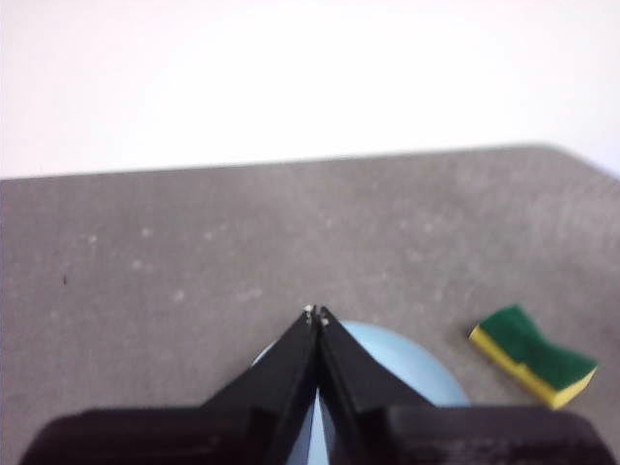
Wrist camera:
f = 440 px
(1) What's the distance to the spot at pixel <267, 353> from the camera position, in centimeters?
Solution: The spot at pixel <267, 353> sits about 10.0cm away.
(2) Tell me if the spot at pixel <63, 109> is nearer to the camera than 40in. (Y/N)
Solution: Y.
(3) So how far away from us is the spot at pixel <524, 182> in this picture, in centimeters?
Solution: Around 89.5cm.
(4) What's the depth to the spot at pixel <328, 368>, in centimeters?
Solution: 9.9cm or so.
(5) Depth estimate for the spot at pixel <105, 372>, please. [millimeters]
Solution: Somewhere near 404mm.
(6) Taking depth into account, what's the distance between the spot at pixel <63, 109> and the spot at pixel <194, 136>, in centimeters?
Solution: ~19.2cm
